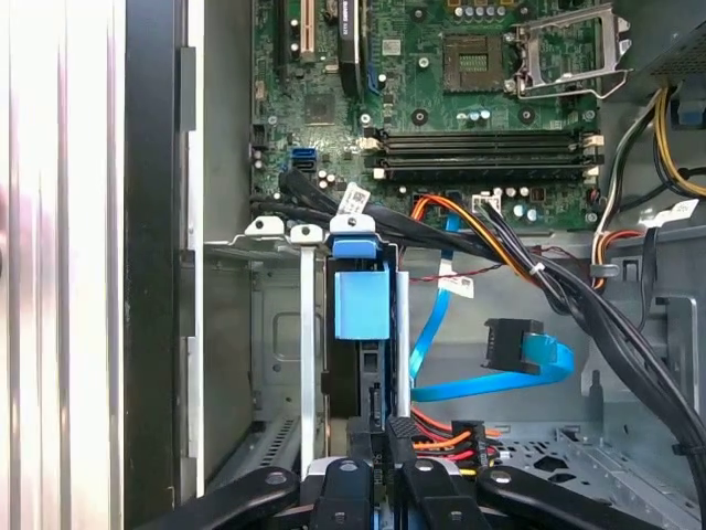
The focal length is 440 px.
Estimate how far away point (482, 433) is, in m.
0.180
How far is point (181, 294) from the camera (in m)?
0.159
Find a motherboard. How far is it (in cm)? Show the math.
Location: (388, 96)
Edges: (253, 115), (598, 115)
Span in pixels = 598 - 253 = 345 px
Actual span ≈ 24.2 cm
Depth = focal length · actual span / span in pixels = 440 · 24.2 / 345 = 30.9 cm
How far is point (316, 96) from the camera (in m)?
0.312
